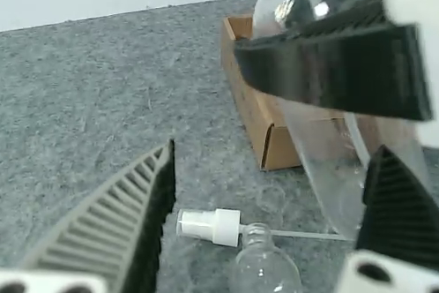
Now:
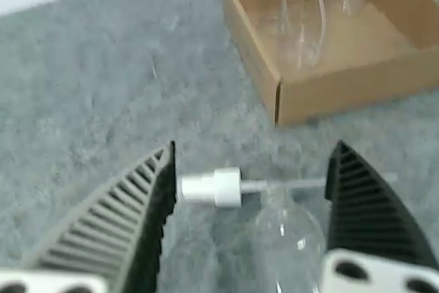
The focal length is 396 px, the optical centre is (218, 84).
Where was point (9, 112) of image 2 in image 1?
[0, 126]
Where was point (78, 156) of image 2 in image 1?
[65, 178]
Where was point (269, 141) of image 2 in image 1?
[254, 183]
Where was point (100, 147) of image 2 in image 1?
[88, 171]
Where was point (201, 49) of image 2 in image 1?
[197, 87]
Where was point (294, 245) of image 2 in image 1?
[271, 290]
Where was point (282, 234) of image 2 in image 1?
[260, 276]
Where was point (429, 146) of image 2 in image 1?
hidden
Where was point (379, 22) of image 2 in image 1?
hidden
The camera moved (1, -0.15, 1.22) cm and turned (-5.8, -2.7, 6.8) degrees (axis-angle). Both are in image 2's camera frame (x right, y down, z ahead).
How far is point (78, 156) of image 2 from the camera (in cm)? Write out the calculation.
Match in image 1: (65, 178)
Lens distortion: small
Without the rotation = (65, 178) rotated by (5.8, 2.7, -6.8) degrees = (98, 151)
Parallax in x = 98 - 78 = 20 px
Pixels from centre = 98 - 218 = -120 px
Depth = (focal length * move right - pixels from centre * move ahead) / parallax = (396 * 1 - (-120) * 1.22) / 20 = (396 - (-146.4)) / 20 = 542.4 / 20 = 27.1 cm
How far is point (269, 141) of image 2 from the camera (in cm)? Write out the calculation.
Match in image 1: (254, 183)
Lens distortion: small
Without the rotation = (254, 183) rotated by (5.8, 2.7, -6.8) degrees = (281, 136)
Parallax in x = 281 - 269 = 12 px
Pixels from centre = 281 - 218 = 63 px
Depth = (focal length * move right - pixels from centre * move ahead) / parallax = (396 * 1 - 63 * 1.22) / 12 = (396 - 76.86) / 12 = 319.14 / 12 = 26.6 cm
